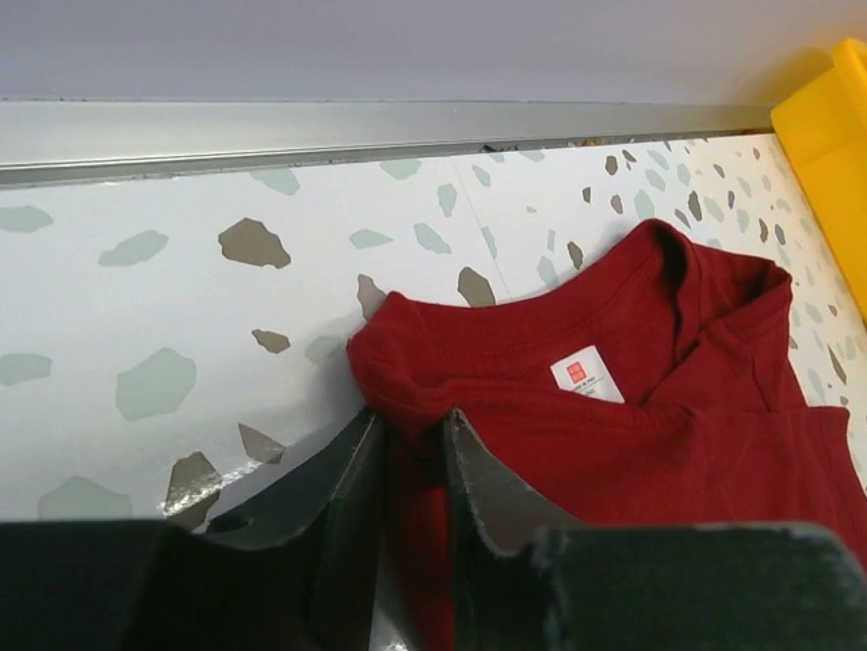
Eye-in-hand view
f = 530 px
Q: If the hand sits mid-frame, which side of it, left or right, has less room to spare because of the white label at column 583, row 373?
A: right
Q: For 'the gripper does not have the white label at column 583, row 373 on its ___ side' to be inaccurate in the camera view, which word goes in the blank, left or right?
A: right
